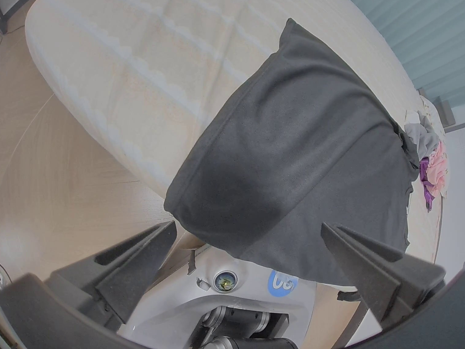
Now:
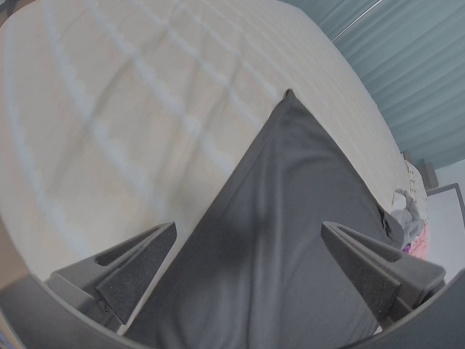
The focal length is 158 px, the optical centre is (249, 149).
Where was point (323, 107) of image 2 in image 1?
[323, 23]
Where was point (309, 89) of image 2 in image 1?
[308, 9]
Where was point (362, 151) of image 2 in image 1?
[367, 63]
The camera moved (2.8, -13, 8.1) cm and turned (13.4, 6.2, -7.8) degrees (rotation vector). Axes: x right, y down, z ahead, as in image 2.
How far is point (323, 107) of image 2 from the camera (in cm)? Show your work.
Same point in image 1: (323, 23)
Lens distortion: too large to triangulate
Depth by eye ≈ 34.5 cm
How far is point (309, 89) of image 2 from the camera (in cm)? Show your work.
Same point in image 1: (308, 9)
Lens distortion: too large to triangulate
Depth by eye ≈ 34.0 cm
